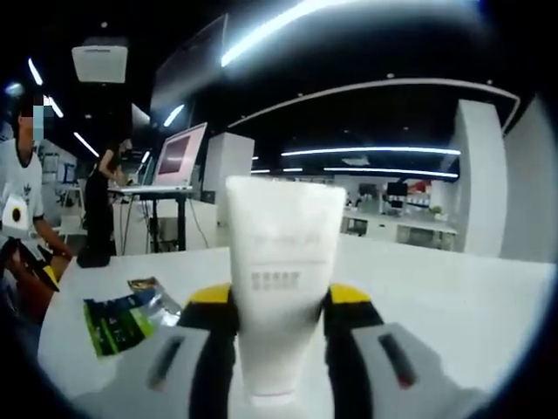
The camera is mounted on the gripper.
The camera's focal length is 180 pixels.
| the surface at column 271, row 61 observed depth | 2.0 m |
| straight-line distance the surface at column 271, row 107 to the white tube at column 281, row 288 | 3.8 m |
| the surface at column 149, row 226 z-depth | 1.5 m |
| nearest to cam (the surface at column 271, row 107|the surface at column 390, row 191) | The surface at column 271, row 107 |
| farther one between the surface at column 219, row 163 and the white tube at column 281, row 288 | The surface at column 219, row 163 |
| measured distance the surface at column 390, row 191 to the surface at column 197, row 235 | 4.7 m |
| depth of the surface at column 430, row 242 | 2.0 m |
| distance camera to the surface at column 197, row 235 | 1.9 m |
